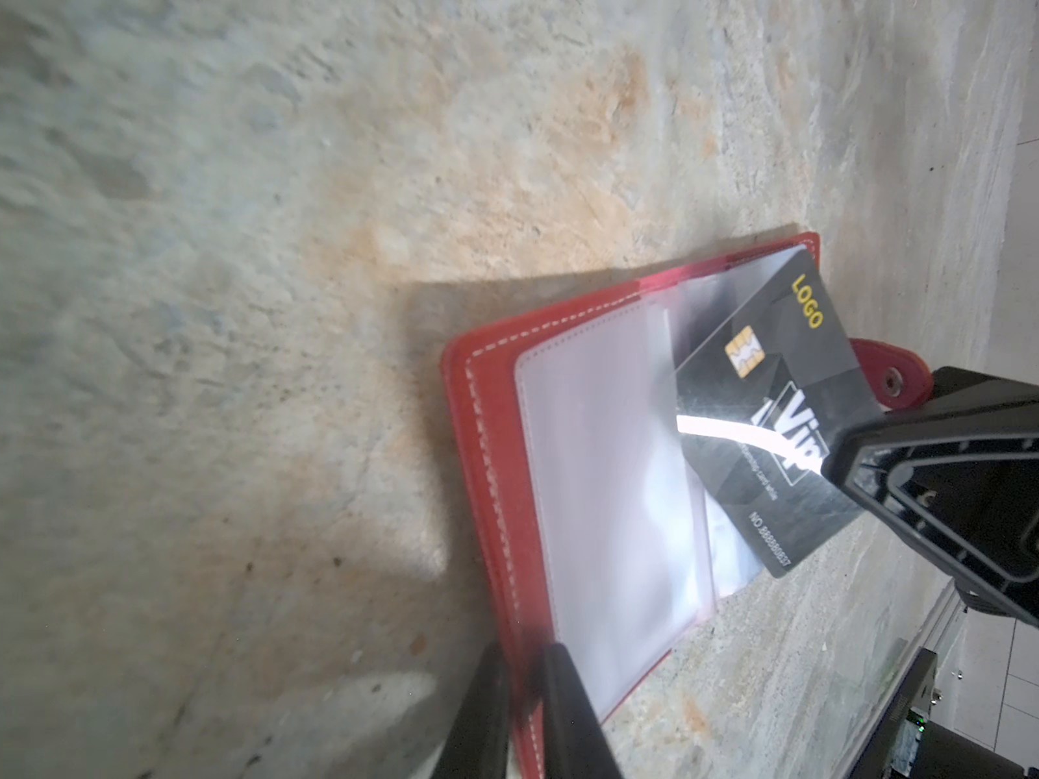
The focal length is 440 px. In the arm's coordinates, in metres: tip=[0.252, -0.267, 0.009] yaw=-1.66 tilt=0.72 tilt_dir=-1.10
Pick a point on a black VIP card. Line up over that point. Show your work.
Black VIP card: pixel (775, 387)
Spot straight below the gripper: (511, 656)
Error right in the picture ≈ 0.086 m
Error up in the picture ≈ 0.053 m
Picture right, in the arm's axes = (cos(yaw), sin(yaw)) = (cos(-1.66), sin(-1.66)) = (-0.089, -0.996)
Picture up, in the arm's axes = (-sin(yaw), cos(yaw)) = (0.996, -0.089)
Move = error right × picture right + error up × picture up = 0.086 × (-0.089, -0.996) + 0.053 × (0.996, -0.089) = (0.045, -0.090) m
New position = tip + move = (0.252, -0.267) + (0.045, -0.090) = (0.297, -0.357) m
Distance to move = √(0.045² + (-0.090)²) = 0.101 m
Lined up already (within 0.02 m)? 0.101 ≥ 0.02, so no
